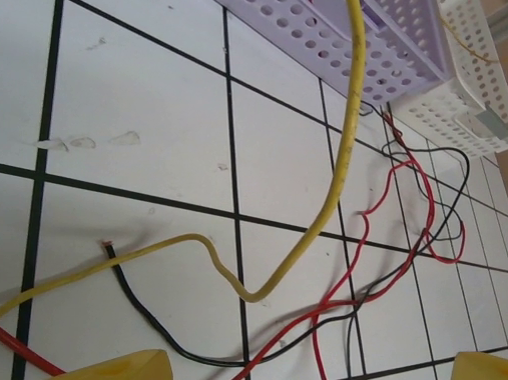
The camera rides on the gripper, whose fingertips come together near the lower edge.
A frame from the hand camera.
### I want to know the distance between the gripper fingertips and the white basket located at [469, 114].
410 mm

